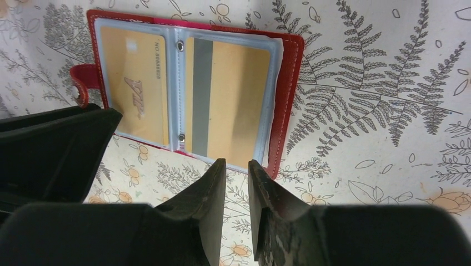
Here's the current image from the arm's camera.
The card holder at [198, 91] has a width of ten centimetres.
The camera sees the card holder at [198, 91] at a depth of sixteen centimetres.
